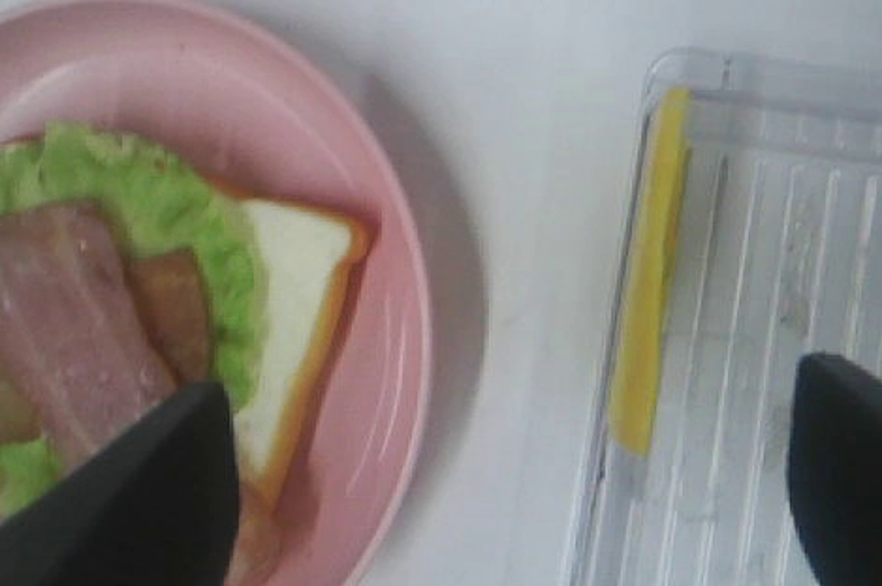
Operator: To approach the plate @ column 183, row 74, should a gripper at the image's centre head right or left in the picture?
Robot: Left
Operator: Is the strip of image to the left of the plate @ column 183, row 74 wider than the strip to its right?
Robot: No
